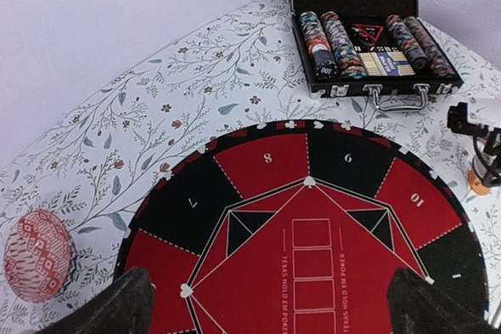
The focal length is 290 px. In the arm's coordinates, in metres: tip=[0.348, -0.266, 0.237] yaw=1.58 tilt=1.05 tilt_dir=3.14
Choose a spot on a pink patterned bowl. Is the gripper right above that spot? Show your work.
Pink patterned bowl: pixel (38, 250)
Where the gripper would land: (266, 307)
Error right in the image: about -0.307 m
Error up in the image: about 0.031 m
Image right, in the arm's axes = (cos(yaw), sin(yaw)) = (cos(1.58), sin(1.58)) = (-0.009, 1.000)
Image up, in the arm's axes = (-sin(yaw), cos(yaw)) = (-1.000, -0.009)
Move = error right * image right + error up * image up = -0.307 * (-0.009, 1.000) + 0.031 * (-1.000, -0.009) = (-0.028, -0.307) m
Goal = tip + move = (0.348, -0.266) + (-0.028, -0.307) = (0.320, -0.573) m
Distance to move = sqrt((-0.028)^2 + (-0.307)^2) = 0.308 m
Lined up (within 0.02 m)? 0.308 >= 0.02, so no
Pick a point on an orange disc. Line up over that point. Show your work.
Orange disc: pixel (474, 182)
Where the gripper would land: (266, 307)
Error right in the image: about 0.313 m
Error up in the image: about 0.143 m
Image right, in the arm's axes = (cos(yaw), sin(yaw)) = (cos(1.58), sin(1.58)) = (-0.009, 1.000)
Image up, in the arm's axes = (-sin(yaw), cos(yaw)) = (-1.000, -0.009)
Move = error right * image right + error up * image up = 0.313 * (-0.009, 1.000) + 0.143 * (-1.000, -0.009) = (-0.146, 0.312) m
Goal = tip + move = (0.348, -0.266) + (-0.146, 0.312) = (0.202, 0.046) m
Distance to move = sqrt((-0.146)^2 + 0.312^2) = 0.344 m
Already lined up (within 0.02 m)? 0.344 >= 0.02, so no
